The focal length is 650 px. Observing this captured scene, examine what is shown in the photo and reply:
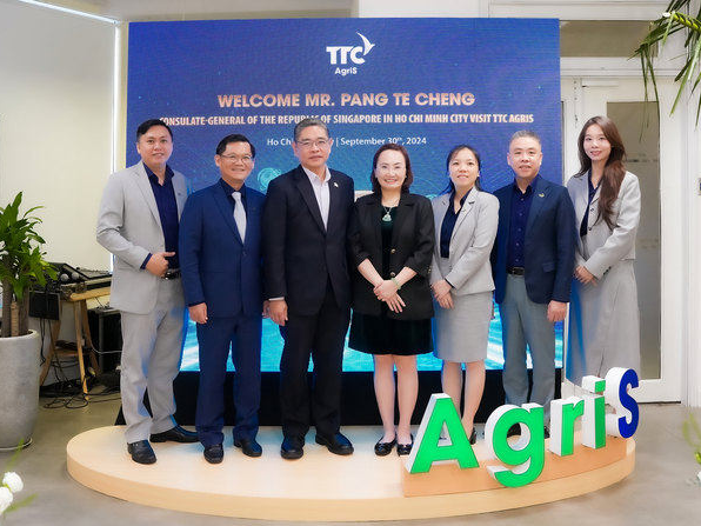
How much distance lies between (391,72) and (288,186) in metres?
1.23

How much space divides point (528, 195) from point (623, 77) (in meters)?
1.83

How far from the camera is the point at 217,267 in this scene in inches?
130

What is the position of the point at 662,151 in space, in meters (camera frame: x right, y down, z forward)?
(2.28, -0.82, 4.76)

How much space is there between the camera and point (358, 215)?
3359 millimetres

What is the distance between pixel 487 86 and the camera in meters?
4.07

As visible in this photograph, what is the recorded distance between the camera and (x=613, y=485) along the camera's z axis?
329cm

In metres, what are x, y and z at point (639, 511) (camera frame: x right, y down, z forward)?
(1.31, 1.13, 2.96)

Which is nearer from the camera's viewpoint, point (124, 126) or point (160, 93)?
point (160, 93)

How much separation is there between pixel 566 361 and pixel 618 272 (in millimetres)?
635

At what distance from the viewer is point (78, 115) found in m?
5.73

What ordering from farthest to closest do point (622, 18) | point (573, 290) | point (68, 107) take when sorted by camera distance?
point (68, 107) → point (622, 18) → point (573, 290)

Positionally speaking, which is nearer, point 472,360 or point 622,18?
point 472,360

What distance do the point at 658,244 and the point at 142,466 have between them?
381 centimetres

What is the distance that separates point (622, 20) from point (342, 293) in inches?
119

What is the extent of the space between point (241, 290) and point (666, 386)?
11.0 feet

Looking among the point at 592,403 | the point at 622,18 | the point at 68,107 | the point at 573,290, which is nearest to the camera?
the point at 592,403

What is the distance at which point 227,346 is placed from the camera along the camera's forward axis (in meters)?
3.38

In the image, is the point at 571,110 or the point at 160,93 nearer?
the point at 160,93

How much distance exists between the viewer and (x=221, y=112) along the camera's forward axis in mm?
4039

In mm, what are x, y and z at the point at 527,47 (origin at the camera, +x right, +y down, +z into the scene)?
(1107, -1347, 4074)

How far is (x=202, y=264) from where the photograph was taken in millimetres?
3322

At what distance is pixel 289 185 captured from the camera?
3.34 metres
